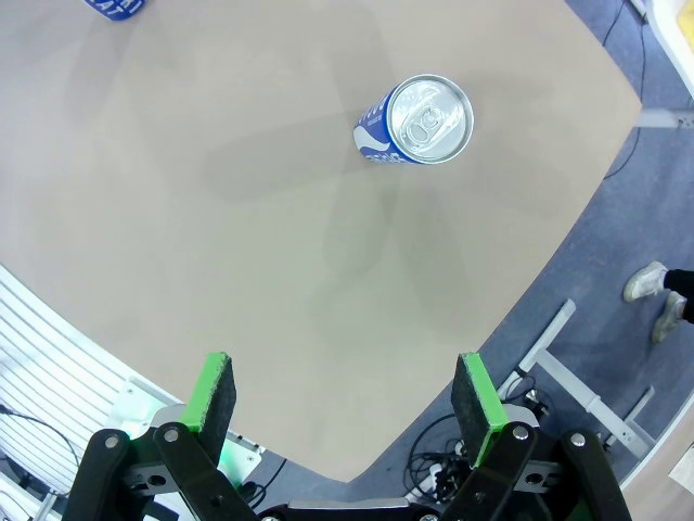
From the lens, the spot at pixel (x=86, y=33) is about 267 mm away.
From where the picture was taken, the spot at pixel (x=272, y=227) is about 346 mm away.
The estimated depth of the spot at pixel (x=653, y=48) from the camera is 1220 mm.
From the spot at pixel (x=444, y=281) to the spot at pixel (x=653, y=48) it is 1908 mm.
